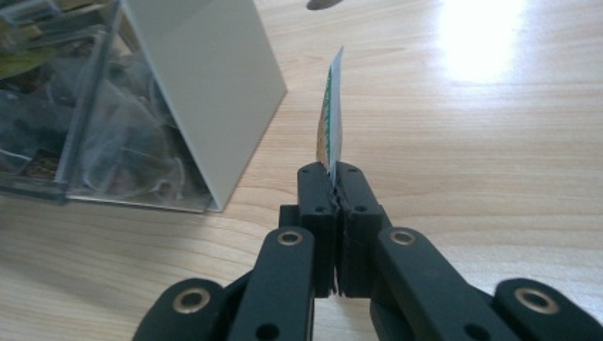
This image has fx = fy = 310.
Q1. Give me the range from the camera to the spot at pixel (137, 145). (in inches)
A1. 6.1 in

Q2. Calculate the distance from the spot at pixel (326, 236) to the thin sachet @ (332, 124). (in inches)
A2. 1.7 in

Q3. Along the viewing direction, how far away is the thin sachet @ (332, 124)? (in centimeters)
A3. 10.9 cm

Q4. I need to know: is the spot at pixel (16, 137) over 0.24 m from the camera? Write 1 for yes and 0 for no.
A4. 0

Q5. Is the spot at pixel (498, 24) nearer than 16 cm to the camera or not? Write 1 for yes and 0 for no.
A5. 0

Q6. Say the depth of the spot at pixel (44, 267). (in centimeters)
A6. 21.4 cm

